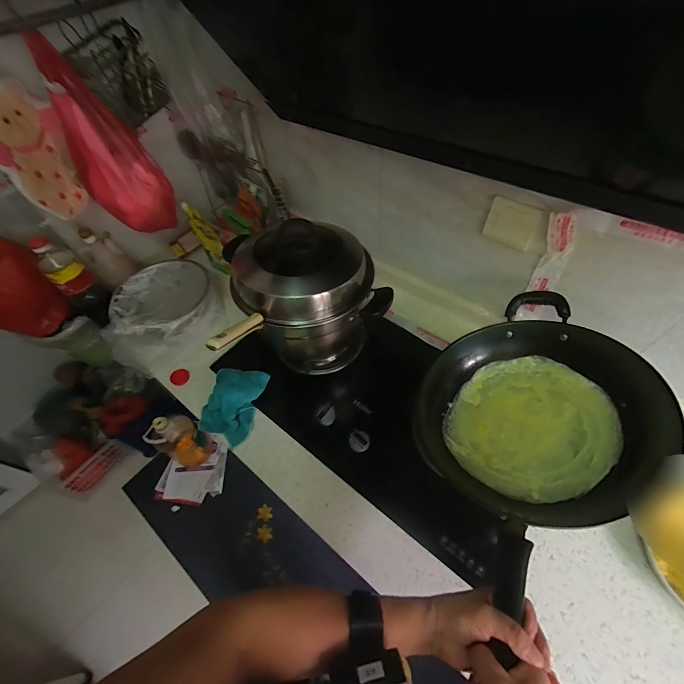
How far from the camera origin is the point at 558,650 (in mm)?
482

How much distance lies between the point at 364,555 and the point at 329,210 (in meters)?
0.80

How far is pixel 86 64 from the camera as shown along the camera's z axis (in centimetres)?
68.0

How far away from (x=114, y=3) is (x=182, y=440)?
1409 mm

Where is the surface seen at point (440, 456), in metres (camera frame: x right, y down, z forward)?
(0.175, 0.203, 0.584)

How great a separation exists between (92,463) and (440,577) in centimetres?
145.4

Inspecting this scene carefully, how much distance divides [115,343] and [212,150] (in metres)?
0.57

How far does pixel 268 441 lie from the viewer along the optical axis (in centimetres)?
68.9

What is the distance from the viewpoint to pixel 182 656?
0.26 metres

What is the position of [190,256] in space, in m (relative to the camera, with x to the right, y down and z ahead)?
(-0.493, -0.276, 1.070)

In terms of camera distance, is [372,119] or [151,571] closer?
[372,119]

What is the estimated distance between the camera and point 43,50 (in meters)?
0.61

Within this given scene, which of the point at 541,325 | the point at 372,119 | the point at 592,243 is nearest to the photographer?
the point at 592,243

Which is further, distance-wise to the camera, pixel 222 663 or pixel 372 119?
pixel 372 119

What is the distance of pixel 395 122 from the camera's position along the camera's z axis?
0.95 metres

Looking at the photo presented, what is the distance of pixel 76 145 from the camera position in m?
0.69

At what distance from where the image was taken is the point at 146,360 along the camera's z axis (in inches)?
31.24

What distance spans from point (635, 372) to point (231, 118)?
1039 mm

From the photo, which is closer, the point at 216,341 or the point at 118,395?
the point at 216,341

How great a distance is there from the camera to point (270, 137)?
2.834 ft

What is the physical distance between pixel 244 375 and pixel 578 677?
0.74 meters

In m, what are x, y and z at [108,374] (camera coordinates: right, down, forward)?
(-0.937, 0.129, 1.322)

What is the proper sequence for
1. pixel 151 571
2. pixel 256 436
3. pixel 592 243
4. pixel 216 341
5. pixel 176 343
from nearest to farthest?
pixel 216 341
pixel 592 243
pixel 256 436
pixel 176 343
pixel 151 571
